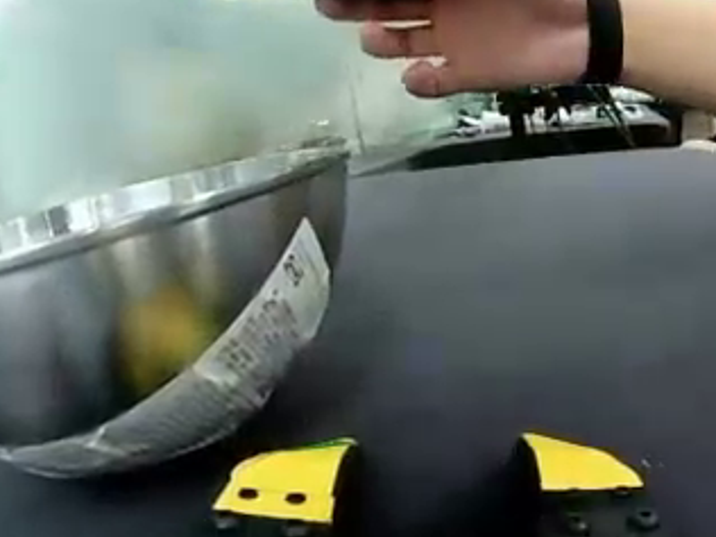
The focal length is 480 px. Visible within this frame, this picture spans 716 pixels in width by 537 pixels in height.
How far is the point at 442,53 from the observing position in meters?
0.22

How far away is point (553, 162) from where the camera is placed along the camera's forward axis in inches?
25.42

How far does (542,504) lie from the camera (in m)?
0.08

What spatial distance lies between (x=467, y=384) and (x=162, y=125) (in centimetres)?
64.7

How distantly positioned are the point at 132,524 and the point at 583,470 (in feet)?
0.42

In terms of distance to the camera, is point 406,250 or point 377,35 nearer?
point 377,35

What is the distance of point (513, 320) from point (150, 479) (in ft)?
0.54

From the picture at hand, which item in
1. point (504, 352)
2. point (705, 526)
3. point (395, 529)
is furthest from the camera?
point (504, 352)

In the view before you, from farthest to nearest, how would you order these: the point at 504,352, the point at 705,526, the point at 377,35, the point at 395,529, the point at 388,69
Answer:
1. the point at 388,69
2. the point at 377,35
3. the point at 504,352
4. the point at 395,529
5. the point at 705,526

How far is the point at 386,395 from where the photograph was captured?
173 millimetres

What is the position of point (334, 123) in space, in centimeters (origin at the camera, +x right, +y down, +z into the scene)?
(-6.1, -34.1, 109.8)

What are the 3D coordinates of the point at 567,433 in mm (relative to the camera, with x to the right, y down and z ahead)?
(61, 50, 127)

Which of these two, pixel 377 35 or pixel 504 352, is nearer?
pixel 504 352

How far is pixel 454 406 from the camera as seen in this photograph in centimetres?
15.7

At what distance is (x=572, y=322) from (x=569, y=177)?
0.39 metres

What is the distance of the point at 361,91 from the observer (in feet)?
3.92

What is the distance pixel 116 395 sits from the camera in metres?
0.09

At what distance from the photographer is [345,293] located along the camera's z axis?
294 millimetres

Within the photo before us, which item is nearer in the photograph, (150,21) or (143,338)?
(143,338)

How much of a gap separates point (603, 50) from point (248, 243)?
0.20m

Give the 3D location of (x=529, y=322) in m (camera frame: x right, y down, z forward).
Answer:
(0.076, 0.025, 0.203)

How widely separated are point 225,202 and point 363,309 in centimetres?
17.1

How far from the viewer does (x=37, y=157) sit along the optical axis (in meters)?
0.48
